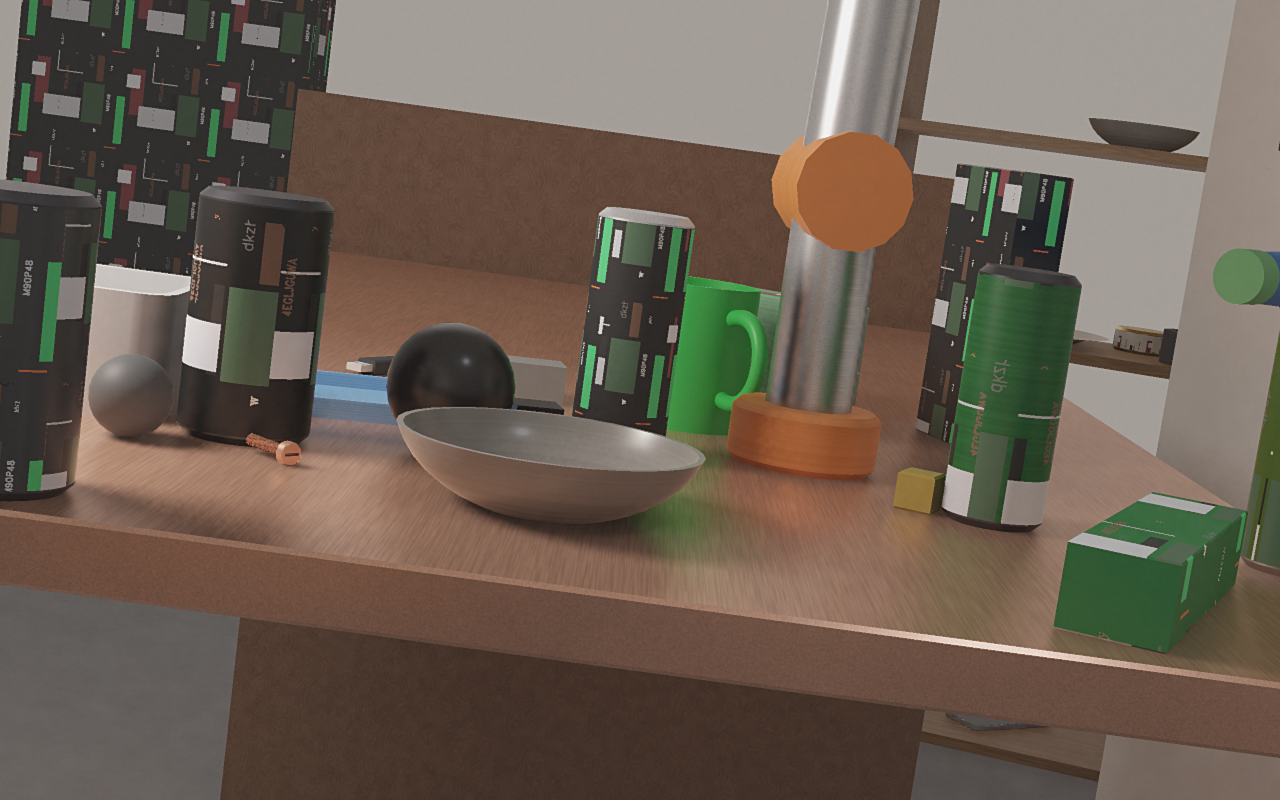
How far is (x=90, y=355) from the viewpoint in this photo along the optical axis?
946 mm

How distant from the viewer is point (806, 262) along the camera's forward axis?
1067mm

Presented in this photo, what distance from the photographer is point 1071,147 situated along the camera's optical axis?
2.698 metres

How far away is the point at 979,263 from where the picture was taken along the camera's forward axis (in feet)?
4.115

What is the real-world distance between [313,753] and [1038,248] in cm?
127.6

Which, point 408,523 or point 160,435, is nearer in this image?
point 408,523

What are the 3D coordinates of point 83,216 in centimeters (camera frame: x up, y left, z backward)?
(7.2, 21.9, -74.8)

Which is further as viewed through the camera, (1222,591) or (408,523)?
(1222,591)

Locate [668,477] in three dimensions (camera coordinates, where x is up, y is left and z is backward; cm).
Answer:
(-3.4, -1.3, -83.6)

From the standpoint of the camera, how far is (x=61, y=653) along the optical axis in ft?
8.862

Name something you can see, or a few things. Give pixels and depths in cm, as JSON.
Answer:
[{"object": "can", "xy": [1010, 397], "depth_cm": 96.7}, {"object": "ball", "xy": [450, 371], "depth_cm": 95.7}]

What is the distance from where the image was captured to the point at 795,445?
3.473 ft

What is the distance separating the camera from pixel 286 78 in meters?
3.403

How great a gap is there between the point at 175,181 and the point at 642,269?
257.5 cm

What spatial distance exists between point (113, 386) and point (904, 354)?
3.532ft

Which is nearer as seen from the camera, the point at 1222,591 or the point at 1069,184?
the point at 1222,591

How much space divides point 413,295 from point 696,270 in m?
0.455

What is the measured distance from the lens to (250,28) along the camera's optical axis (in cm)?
339.2
